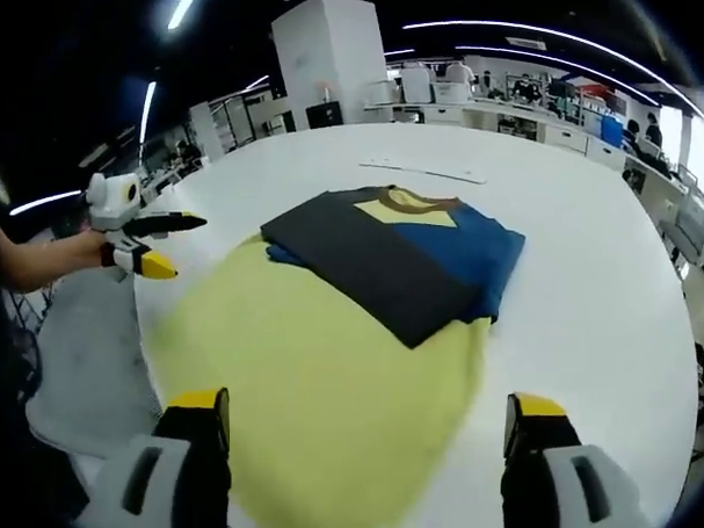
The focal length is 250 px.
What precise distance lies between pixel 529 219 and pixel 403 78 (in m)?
2.221

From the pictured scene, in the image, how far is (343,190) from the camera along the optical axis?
44.5 cm

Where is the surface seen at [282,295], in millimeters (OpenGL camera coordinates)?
(-77, -34, -260)

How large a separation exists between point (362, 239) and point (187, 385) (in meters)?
0.265

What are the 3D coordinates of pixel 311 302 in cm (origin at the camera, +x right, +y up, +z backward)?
(-4.1, -3.9, -24.5)

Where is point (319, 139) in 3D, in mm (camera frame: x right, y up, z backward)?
(-143, 537, -955)

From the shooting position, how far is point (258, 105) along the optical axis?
15.122 ft

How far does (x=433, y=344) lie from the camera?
7.24 inches

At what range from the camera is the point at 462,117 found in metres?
1.702

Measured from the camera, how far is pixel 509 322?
18.1cm

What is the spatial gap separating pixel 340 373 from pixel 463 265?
162mm

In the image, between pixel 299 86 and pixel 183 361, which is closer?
pixel 183 361

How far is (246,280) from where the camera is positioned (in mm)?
293

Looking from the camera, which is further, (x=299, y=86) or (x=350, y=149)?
(x=299, y=86)

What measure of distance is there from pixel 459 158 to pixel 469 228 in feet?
1.086

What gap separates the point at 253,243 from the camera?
0.363 m

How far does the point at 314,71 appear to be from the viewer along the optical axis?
6.575 feet

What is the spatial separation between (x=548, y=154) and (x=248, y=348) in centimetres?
89.6

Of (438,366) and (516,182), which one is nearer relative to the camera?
(438,366)

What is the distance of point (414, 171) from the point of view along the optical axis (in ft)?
1.563

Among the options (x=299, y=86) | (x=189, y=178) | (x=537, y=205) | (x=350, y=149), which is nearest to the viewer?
(x=537, y=205)

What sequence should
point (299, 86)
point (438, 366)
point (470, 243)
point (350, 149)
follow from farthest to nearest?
point (299, 86) → point (350, 149) → point (470, 243) → point (438, 366)

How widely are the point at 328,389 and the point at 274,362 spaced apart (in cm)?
5.8
